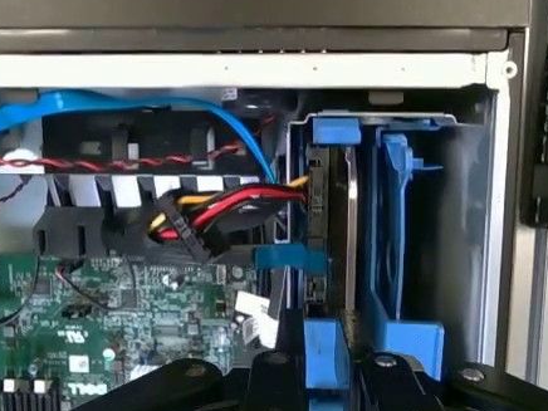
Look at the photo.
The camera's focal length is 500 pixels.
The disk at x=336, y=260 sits 18.5 cm from the camera.
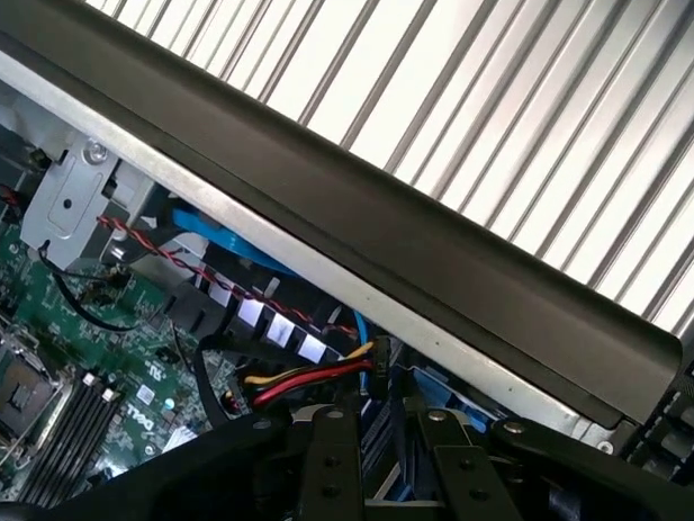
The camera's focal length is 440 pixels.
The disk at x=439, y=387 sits 16.8 cm from the camera.
